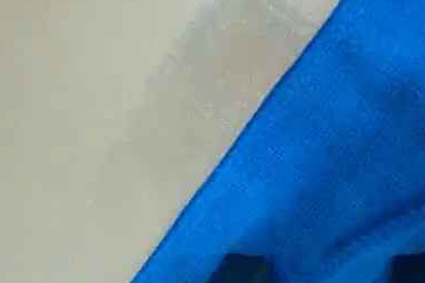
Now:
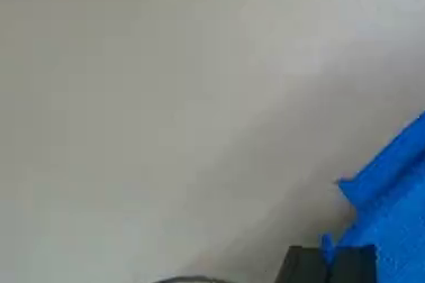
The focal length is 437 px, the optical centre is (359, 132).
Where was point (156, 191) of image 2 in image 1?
out of view
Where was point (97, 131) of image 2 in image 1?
out of view
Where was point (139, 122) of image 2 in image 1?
out of view
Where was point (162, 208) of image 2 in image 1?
out of view
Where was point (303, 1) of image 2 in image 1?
out of view
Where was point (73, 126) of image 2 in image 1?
out of view
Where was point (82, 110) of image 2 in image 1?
out of view
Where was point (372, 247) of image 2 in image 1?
on the gripper
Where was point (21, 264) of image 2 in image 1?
out of view
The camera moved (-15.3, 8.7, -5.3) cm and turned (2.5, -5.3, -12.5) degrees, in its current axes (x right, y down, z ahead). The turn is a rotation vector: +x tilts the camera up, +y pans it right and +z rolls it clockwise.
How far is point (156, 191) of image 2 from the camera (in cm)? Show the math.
Match in image 1: out of view, so can't triangulate
Depth by eye ≈ 24.3 cm
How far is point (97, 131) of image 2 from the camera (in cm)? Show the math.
Match in image 1: out of view, so can't triangulate
Depth by eye ≈ 24.0 cm
